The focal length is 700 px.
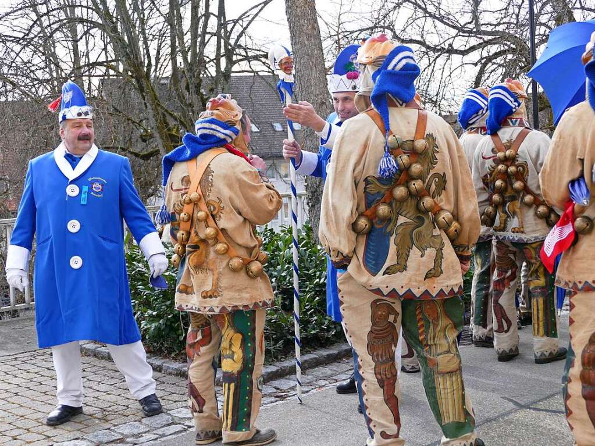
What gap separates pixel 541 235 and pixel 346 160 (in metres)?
2.70

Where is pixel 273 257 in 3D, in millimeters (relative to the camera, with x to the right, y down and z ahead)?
(-221, 316, 6332)

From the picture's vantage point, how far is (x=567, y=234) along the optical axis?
3129 mm

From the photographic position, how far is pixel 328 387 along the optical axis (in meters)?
4.98

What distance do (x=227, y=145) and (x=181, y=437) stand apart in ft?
5.77

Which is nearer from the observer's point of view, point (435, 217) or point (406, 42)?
point (435, 217)

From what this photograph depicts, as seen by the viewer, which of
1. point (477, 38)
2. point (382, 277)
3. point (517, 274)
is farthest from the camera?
point (477, 38)

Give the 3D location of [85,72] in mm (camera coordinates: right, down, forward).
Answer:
(-3537, -2507, 11680)

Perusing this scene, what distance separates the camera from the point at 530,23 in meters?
6.47

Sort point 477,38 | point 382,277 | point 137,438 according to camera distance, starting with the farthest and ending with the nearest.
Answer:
1. point 477,38
2. point 137,438
3. point 382,277

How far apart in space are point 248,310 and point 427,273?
111 cm

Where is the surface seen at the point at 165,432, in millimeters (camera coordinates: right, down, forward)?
(-811, 1289, 4293)

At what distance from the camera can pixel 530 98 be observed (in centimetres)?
1036

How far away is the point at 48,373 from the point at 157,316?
0.99 meters

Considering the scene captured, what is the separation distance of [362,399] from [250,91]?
9846 millimetres

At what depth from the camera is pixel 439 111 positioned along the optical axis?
1024 cm

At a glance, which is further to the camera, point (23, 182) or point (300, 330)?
point (23, 182)

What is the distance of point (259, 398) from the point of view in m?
3.90

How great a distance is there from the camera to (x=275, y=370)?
5.29 meters

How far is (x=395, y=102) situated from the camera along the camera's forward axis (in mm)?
3195

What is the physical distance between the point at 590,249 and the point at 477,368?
2.40 meters

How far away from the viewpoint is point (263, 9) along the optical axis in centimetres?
1266

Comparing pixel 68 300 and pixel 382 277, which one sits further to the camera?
pixel 68 300
